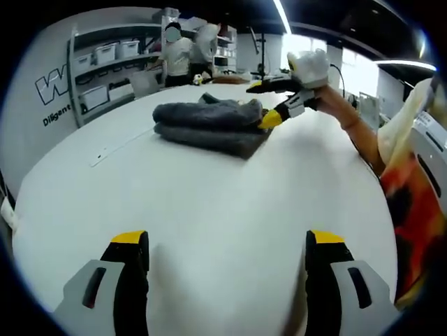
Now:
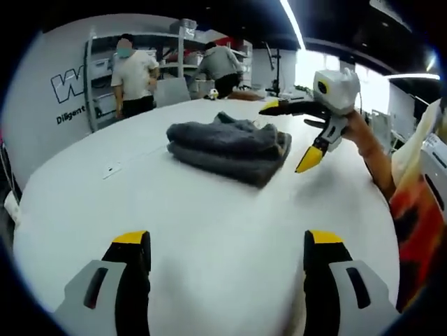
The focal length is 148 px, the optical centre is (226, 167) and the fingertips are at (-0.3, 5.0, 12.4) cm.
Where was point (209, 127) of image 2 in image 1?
[194, 104]
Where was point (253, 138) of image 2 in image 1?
[237, 113]
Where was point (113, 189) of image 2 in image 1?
[103, 174]
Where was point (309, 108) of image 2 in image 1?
[288, 85]
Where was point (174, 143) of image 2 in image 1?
[161, 124]
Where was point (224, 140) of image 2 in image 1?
[208, 116]
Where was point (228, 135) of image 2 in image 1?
[212, 110]
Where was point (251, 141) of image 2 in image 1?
[235, 115]
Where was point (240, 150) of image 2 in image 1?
[224, 124]
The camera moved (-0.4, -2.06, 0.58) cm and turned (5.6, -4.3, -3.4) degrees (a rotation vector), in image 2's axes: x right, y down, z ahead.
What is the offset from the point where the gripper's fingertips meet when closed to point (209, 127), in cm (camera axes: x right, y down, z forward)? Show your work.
Match in image 1: (194, 104)
Lens distortion: small
With the camera's turn undone = (194, 104) rotated by (-5.6, 4.3, 3.4) degrees = (210, 120)
Shift in y = 120 - 127 = -7 px, too small to triangulate
Depth ≈ 29.8 cm
Right of the camera ≈ -3.4 cm
Down from the camera ≈ -8.4 cm
From the fingertips = (right, down, depth) - fingertips = (-3.4, -8.4, 29.8) - (-0.3, 5.0, 12.4) = (-3.1, -13.4, 17.4) cm
Would closing now pinch that exact spot? no
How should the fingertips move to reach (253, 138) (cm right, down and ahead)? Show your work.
Match in image 1: (237, 113)
Lens distortion: small
With the camera's turn undone = (237, 113) rotated by (-5.6, 4.3, 3.4) degrees = (250, 130)
Shift in y = 130 - 138 = -8 px, too small to triangulate
Depth ≈ 25.4 cm
Right of the camera ≈ 4.8 cm
Down from the camera ≈ -5.0 cm
From the fingertips = (right, down, depth) - fingertips = (4.8, -5.0, 25.4) - (-0.3, 5.0, 12.4) = (5.1, -10.0, 13.0) cm
Would closing now pinch that exact spot? no
